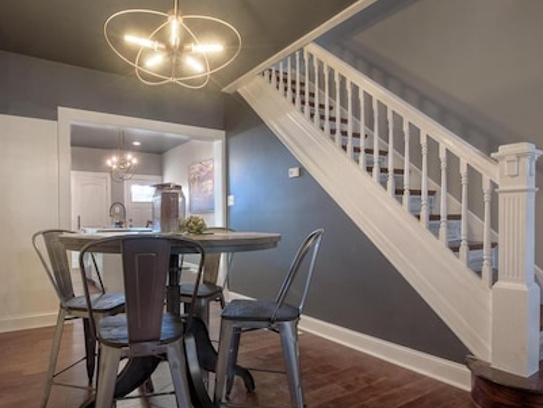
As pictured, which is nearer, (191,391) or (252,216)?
(191,391)

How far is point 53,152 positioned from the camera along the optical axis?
3.21 meters

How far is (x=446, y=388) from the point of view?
2.27m

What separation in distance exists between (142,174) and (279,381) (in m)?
6.35

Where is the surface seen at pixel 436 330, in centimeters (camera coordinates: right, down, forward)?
(105, 84, 245)

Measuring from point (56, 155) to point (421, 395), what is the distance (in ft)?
11.8

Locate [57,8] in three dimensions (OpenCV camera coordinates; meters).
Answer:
(-1.67, -1.51, 2.56)

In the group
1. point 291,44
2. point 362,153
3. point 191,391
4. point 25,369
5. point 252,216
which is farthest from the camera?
point 252,216

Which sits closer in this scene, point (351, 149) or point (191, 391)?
point (191, 391)

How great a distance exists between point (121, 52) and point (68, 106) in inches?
31.1

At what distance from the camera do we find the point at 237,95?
434 centimetres

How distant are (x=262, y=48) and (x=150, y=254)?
115 inches

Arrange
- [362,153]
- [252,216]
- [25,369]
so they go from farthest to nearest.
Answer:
1. [252,216]
2. [362,153]
3. [25,369]

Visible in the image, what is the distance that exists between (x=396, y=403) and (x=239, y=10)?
2.94 m

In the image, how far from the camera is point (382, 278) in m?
2.77

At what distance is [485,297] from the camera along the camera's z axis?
223 centimetres

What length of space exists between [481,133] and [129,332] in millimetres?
2979

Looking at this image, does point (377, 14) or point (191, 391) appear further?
point (377, 14)

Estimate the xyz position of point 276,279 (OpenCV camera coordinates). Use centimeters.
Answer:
(3, 81, 369)

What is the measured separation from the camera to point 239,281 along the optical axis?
164 inches

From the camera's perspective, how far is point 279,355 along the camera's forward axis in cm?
261

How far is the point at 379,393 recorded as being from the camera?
2136mm

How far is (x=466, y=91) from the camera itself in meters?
3.13
